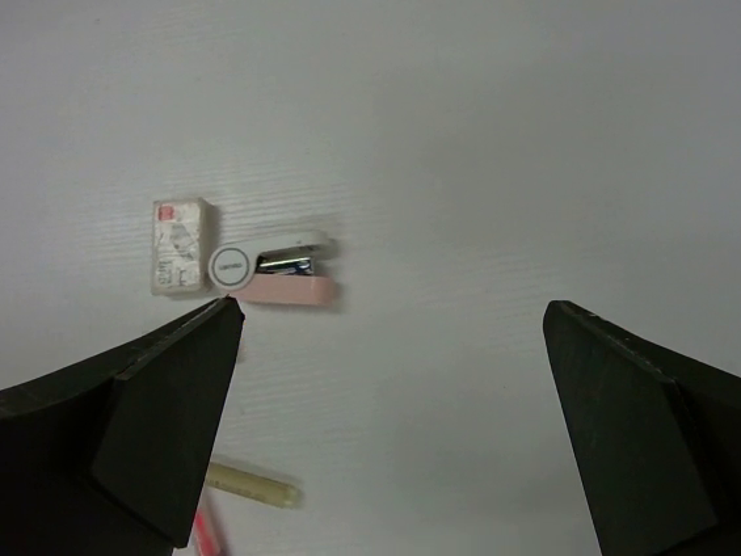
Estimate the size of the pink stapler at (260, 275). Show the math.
Actual size ≈ 5.5 cm
Edges: (214, 281), (315, 268)
Size in pixels = √((315 - 214)² + (281 - 268)²) = 102 px
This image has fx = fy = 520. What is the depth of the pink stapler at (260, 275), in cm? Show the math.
Depth = focal length · actual size / size in pixels = 520 · 5.5 / 102 = 28.0 cm
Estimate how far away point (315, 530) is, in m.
0.277
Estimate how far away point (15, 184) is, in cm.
32.3
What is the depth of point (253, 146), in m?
0.316
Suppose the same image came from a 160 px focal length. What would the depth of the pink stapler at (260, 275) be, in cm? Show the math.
Depth = focal length · actual size / size in pixels = 160 · 5.5 / 102 = 8.6 cm
